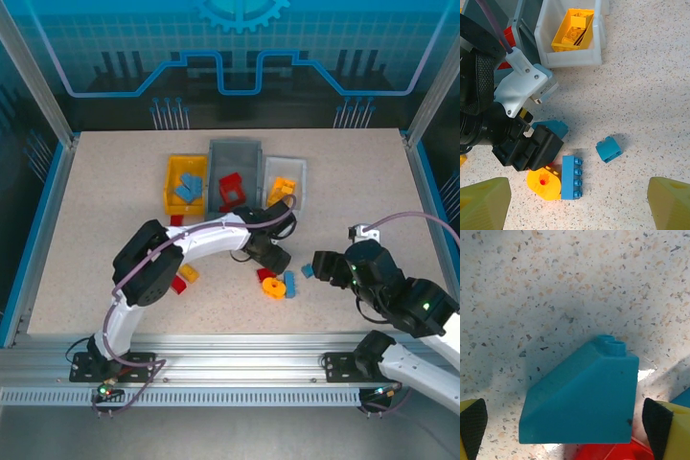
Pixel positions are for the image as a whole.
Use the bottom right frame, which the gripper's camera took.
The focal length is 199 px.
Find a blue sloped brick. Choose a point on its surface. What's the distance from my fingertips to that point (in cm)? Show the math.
Where the fingertips would meet: at (564, 410), depth ≈ 9.3 cm
Blue sloped brick: at (580, 399), depth ≈ 7.9 cm
Forward = object depth - fingertip depth = 7.9 - 9.3 = -1.4 cm
Right of the fingertips ≈ 0.6 cm
Down from the fingertips ≈ -1.0 cm
Total distance = √(forward² + right² + down²) = √((-1.4)² + 0.6² + (-1.0)²) = 1.8 cm
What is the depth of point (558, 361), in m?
0.109
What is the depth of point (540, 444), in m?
0.117
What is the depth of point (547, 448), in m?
0.117
